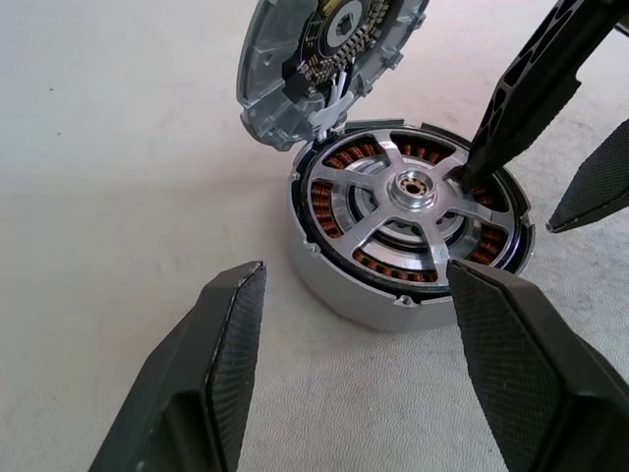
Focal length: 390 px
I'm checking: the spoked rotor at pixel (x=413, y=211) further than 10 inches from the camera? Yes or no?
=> No.
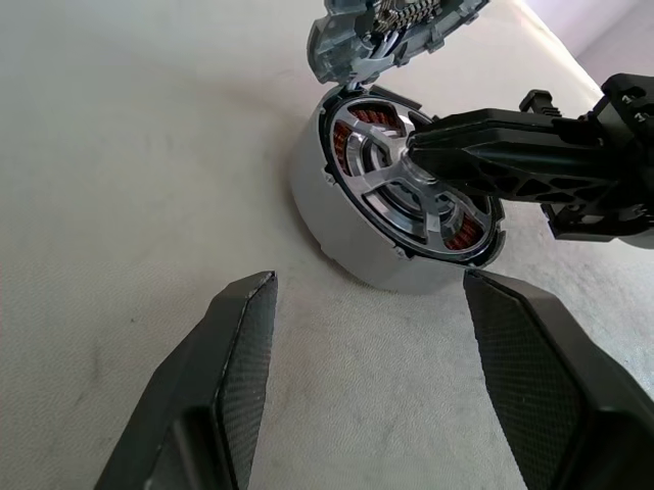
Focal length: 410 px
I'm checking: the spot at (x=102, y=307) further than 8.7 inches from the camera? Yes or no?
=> No.
